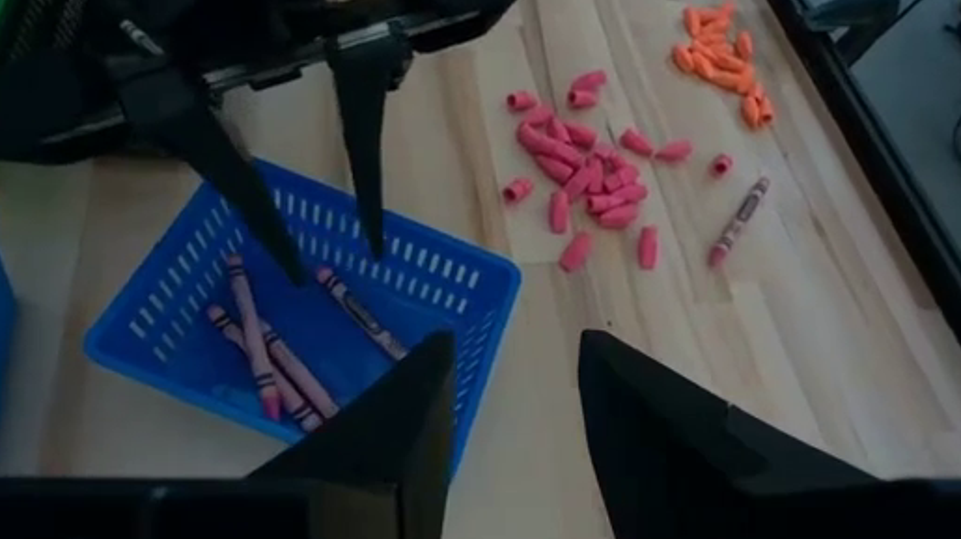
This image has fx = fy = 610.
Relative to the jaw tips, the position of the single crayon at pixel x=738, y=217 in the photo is higher.
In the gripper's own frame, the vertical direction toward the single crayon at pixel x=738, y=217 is down.
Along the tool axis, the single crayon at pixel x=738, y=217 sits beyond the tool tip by 29.1 cm.
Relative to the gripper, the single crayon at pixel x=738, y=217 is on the right.
